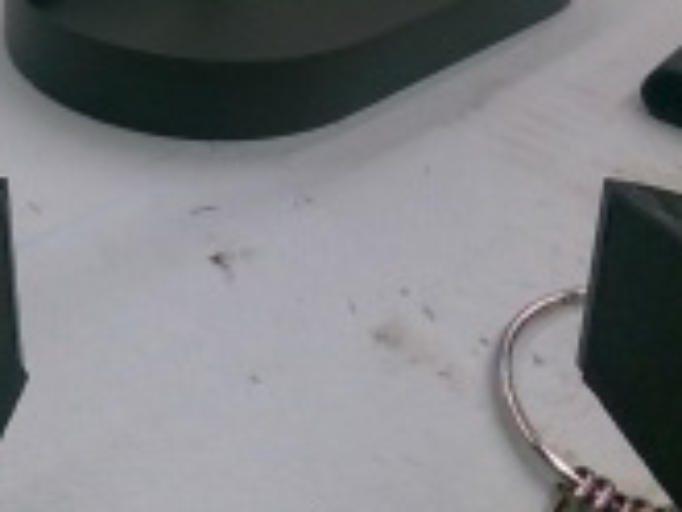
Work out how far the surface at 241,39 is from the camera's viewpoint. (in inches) 13.7 in
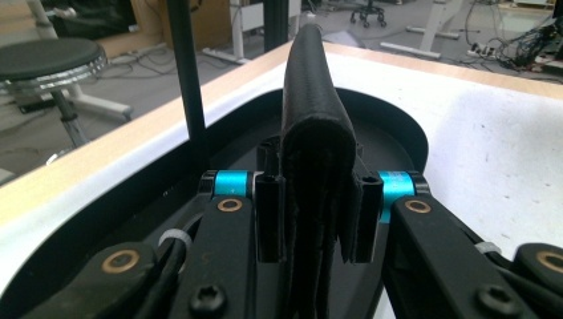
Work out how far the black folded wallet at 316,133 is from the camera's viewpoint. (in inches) 3.2 in
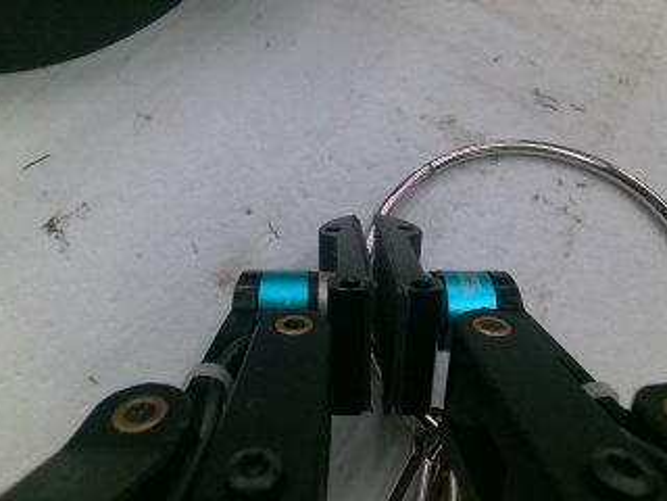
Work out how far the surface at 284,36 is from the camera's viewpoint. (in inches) 5.8 in
